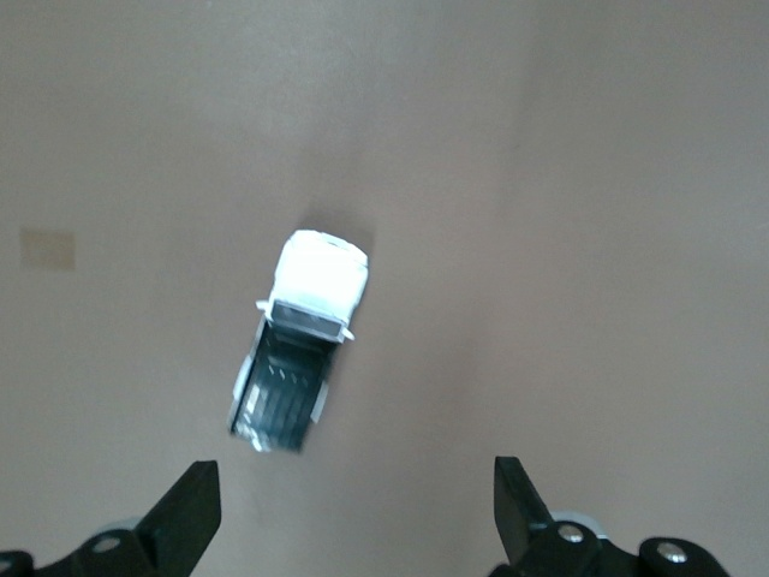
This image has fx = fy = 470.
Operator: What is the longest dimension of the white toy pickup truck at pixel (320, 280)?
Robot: 13.1 cm.
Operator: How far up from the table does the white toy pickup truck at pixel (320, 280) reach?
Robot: 4.3 cm.
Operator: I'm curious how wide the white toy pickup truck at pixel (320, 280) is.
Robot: 4.5 cm.
